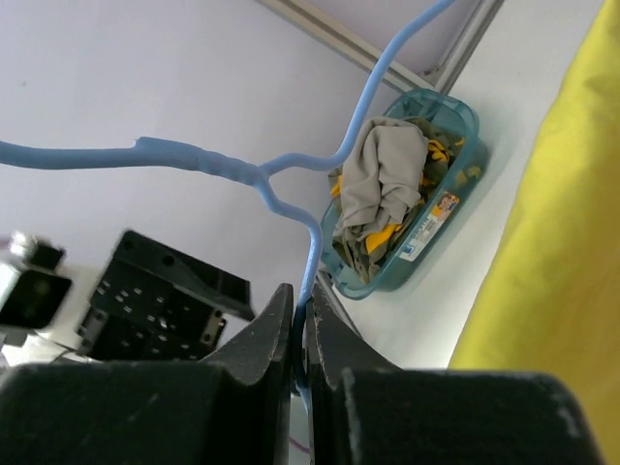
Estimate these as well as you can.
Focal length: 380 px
[INFO] the spot at pixel (x=486, y=105)/the spot at pixel (x=154, y=354) farther from lens: spot at pixel (x=486, y=105)
[INFO] the spot at pixel (x=576, y=24) camera distance (millimeters): 528
[INFO] camera proximity the spot at pixel (x=496, y=242) vs the spot at pixel (x=52, y=213): spot at pixel (x=496, y=242)
[INFO] real distance the spot at pixel (x=496, y=242) to the spot at pixel (x=437, y=186) (millimeters): 120
